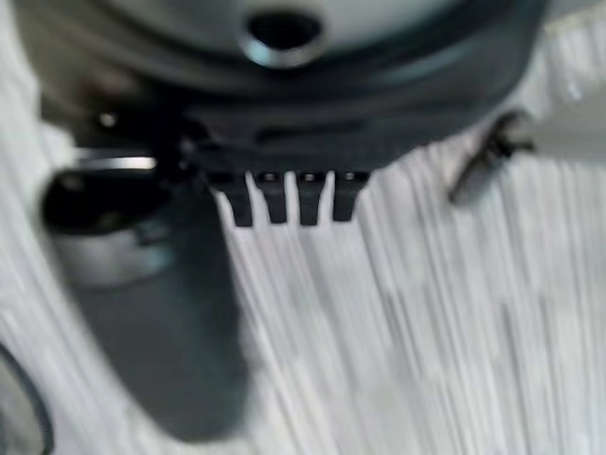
distance camera the spot at pixel (133, 169)
A) 42 mm B) 71 mm
-> B
At what distance from the camera does the spot at pixel (117, 254) appear?
A) 179 mm B) 741 mm C) 88 mm D) 364 mm
-> C
how far is the spot at pixel (117, 254) from the spot at pixel (28, 342) in real life
A) 872 mm B) 3328 mm C) 1704 mm
-> A
Estimate, in the real 3D scene, the distance from the spot at pixel (406, 76) to the spot at pixel (133, 169).
A) 64 mm B) 31 mm
-> A
Determine the distance from the spot at pixel (341, 276) to the spot at pixel (162, 409).
A) 1065 mm B) 738 mm C) 353 mm D) 511 mm
-> D
Give me the depth of the spot at pixel (341, 276).
A) 631 mm B) 392 mm
-> A
From where the camera stands, is the spot at pixel (266, 245) or the spot at pixel (406, 76) closer?
A) the spot at pixel (406, 76) B) the spot at pixel (266, 245)
-> A
Give me the range from the camera to the spot at pixel (162, 409).
A) 146 mm B) 257 mm
-> A
